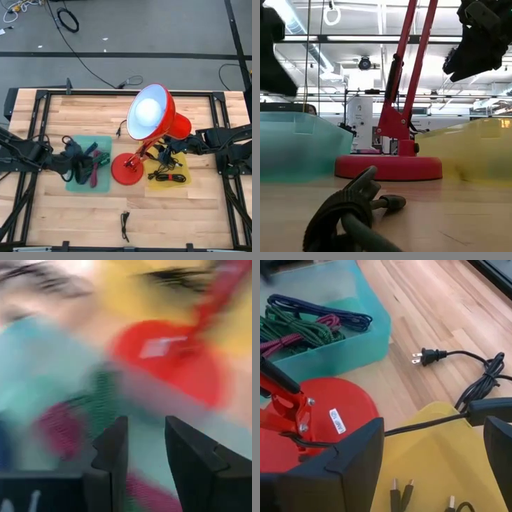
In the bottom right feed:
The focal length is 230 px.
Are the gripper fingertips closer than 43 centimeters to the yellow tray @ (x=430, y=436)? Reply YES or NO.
YES
